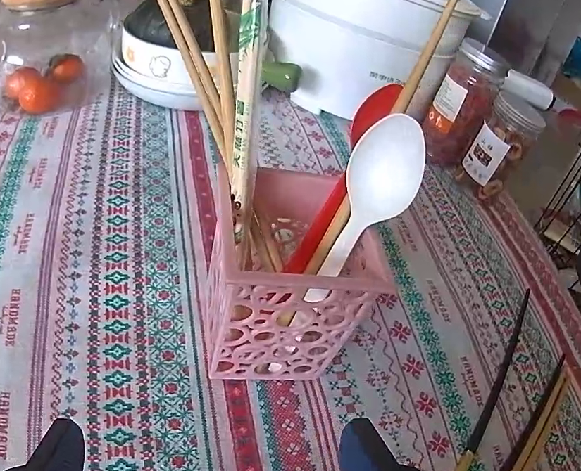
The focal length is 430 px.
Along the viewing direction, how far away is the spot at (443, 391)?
The spot at (443, 391) sits about 28.0 cm away.
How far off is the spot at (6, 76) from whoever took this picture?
The depth is 35.5 cm.
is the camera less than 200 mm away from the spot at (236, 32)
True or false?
false
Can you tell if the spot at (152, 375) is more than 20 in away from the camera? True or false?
false
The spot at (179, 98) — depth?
Roughly 40.4 cm.
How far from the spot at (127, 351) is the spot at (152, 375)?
About 2.2 cm apart.
